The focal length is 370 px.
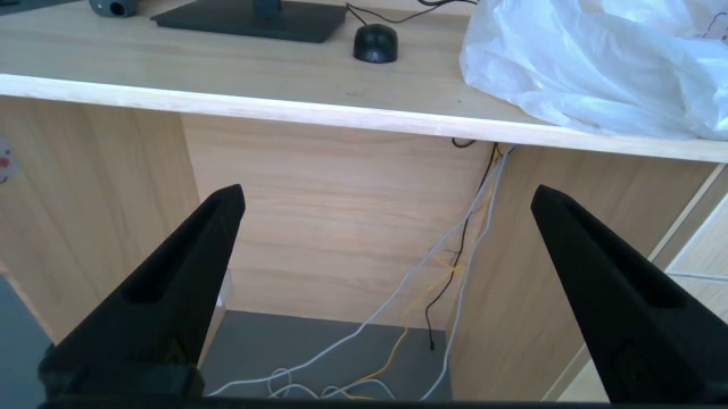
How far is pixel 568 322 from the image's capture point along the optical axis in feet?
1.787

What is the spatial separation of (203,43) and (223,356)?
0.910 meters

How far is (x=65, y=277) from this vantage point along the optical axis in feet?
1.864

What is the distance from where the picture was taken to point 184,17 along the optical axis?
47.9 cm

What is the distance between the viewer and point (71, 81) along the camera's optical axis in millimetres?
316

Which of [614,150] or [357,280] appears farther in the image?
[357,280]

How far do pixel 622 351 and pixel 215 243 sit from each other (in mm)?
107

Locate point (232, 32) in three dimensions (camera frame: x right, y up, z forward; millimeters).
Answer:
(-160, 229, 468)

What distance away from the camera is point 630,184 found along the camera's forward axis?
0.430 m

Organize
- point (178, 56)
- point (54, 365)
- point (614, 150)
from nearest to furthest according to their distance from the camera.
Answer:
point (54, 365), point (614, 150), point (178, 56)

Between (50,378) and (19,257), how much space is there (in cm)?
58.3

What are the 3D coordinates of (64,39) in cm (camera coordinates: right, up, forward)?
(-32.5, 19.2, 40.9)

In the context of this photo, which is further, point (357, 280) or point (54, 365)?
point (357, 280)

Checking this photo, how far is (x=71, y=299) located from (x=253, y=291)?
1.871 feet

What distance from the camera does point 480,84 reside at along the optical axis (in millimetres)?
352

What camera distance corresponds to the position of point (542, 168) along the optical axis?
0.637 metres

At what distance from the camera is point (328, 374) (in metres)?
1.047

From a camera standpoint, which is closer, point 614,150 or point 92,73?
point 614,150

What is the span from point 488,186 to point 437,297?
38.7cm

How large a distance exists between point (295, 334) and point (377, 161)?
60.1cm

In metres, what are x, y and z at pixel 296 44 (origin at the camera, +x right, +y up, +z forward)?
(-0.076, 0.204, 0.450)

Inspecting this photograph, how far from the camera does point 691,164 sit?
35.6 cm

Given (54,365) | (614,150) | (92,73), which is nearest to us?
(54,365)
